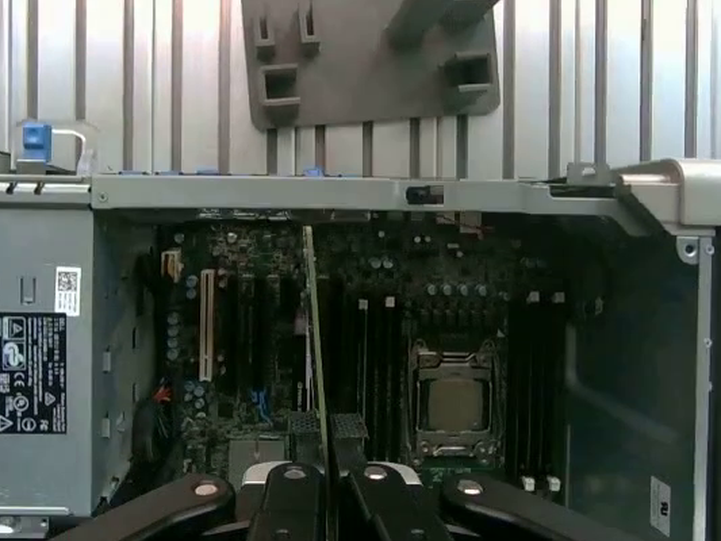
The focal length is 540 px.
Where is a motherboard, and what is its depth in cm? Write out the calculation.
Location: (422, 295)
Opposite edges: (159, 347), (546, 350)
Apparent size = √((546 - 159)² + (350 - 347)²) = 387 px
Physical size ≈ 31.0 cm
Depth = focal length · physical size / apparent size = 540 · 31.0 / 387 = 43.3 cm
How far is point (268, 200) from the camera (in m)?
0.276
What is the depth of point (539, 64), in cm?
44.9
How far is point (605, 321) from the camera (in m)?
0.383
